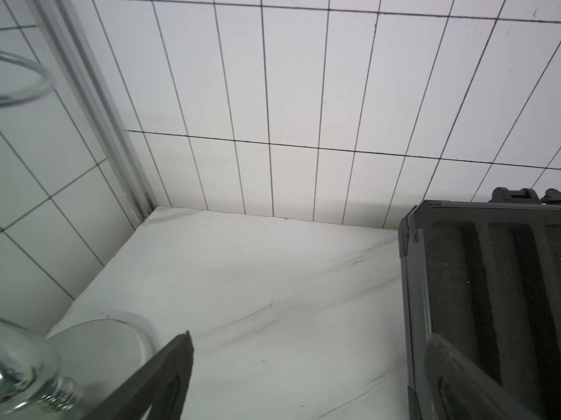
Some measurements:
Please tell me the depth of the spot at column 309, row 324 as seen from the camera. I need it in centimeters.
29.8 centimeters
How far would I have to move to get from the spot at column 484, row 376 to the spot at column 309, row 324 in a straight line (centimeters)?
25.8 centimeters
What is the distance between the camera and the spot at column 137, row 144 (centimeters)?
42.0 centimeters
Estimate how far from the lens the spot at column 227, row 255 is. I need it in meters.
0.383 meters
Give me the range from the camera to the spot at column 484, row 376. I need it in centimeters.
5.8 centimeters
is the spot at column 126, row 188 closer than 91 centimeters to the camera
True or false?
True
